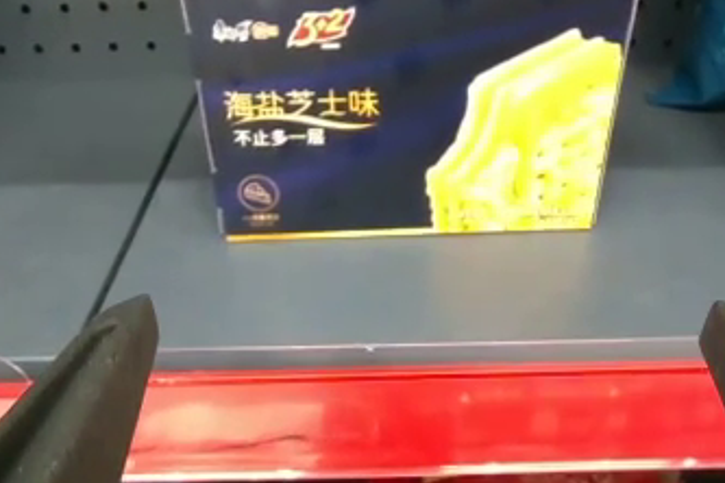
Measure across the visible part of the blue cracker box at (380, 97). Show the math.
Real size ≈ 17.9 cm
Edge pixels: (197, 97), (619, 97)
Size in pixels = 619 - 197 = 422 px
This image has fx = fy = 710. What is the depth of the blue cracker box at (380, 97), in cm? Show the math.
Distance from the camera = focal length × real size / size in pixels = 710 × 17.9 / 422 = 30.1 cm
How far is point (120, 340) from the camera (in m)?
0.11
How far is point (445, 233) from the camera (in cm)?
33.9
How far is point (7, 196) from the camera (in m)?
0.36
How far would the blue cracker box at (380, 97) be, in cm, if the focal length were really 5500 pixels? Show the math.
Distance from the camera = focal length × real size / size in pixels = 5500 × 17.9 / 422 = 233.3 cm
